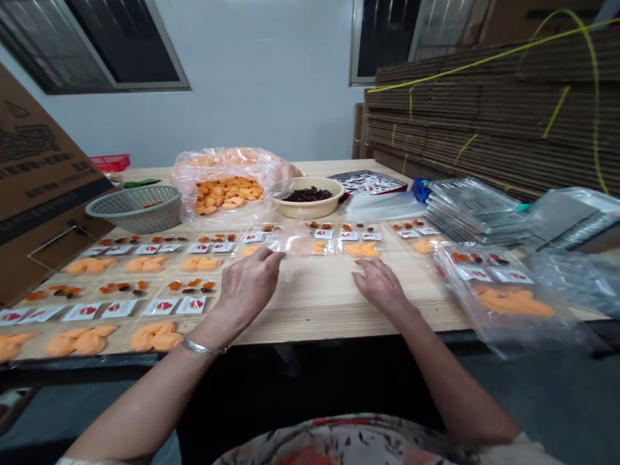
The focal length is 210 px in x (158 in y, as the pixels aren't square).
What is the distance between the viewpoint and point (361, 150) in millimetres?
1865

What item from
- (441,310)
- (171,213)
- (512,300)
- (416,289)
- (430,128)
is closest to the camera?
(512,300)

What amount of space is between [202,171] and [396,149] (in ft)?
2.609

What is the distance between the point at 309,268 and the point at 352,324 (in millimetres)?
182

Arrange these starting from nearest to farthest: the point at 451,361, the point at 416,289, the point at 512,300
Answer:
the point at 451,361 → the point at 512,300 → the point at 416,289

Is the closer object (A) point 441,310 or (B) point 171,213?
(A) point 441,310

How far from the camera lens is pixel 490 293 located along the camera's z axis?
1.025 ft

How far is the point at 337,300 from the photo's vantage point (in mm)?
400

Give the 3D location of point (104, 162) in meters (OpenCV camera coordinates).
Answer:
(-1.128, -0.510, 1.245)

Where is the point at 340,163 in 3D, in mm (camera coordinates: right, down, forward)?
(190, -557, 1293)

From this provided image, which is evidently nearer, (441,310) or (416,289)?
(441,310)

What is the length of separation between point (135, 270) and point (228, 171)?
43.3cm

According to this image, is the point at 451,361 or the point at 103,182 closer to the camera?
the point at 451,361

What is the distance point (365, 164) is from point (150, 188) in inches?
40.26

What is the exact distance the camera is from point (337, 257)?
0.500m

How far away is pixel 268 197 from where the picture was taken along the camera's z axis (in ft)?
1.980

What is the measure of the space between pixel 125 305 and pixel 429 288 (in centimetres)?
58.6

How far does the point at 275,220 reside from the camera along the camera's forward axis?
2.274ft

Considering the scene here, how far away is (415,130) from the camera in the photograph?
2.625 feet

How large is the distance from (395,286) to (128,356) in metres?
0.452

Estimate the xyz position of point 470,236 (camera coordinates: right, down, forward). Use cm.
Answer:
(37.8, 1.4, 47.2)

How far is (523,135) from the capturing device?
19.44 inches

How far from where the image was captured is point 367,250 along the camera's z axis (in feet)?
1.647
